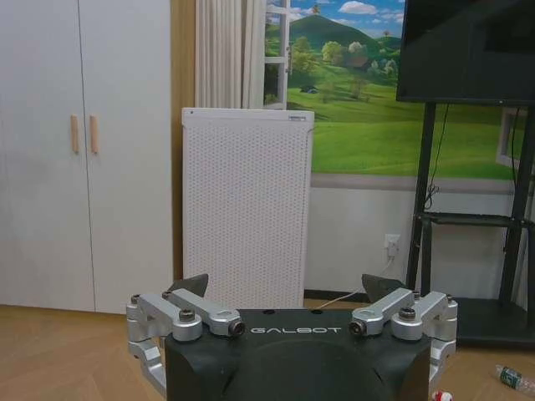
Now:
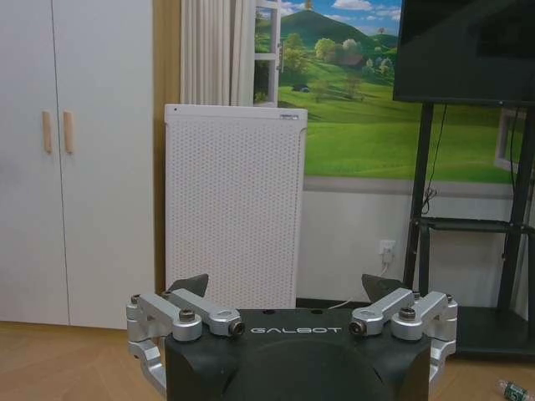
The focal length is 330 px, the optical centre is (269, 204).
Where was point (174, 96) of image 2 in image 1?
[189, 99]
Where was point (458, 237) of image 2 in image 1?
[461, 231]
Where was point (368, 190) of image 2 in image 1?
[373, 187]
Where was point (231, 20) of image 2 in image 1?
[243, 26]
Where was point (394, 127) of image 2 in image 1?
[399, 126]
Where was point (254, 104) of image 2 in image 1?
[264, 105]
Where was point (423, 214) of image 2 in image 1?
[426, 209]
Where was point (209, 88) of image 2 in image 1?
[222, 90]
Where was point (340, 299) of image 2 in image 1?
[347, 290]
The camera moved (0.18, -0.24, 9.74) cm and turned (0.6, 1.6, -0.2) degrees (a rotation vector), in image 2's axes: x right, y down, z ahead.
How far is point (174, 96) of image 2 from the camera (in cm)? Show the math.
Same point in image 1: (189, 99)
Lens distortion: small
Corrected for the turn = (189, 99) rotated by (-0.6, -1.6, 0.2) degrees = (180, 102)
Parallax in x = 180 − 174 = 6 px, too small to triangulate
Estimated depth ≈ 155.6 cm
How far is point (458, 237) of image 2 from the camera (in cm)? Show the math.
Same point in image 1: (461, 231)
Lens distortion: small
Corrected for the turn = (461, 231) rotated by (-0.6, -1.6, 0.2) degrees = (449, 235)
Parallax in x = 449 − 458 = -9 px, too small to triangulate
Estimated depth ≈ 181.0 cm
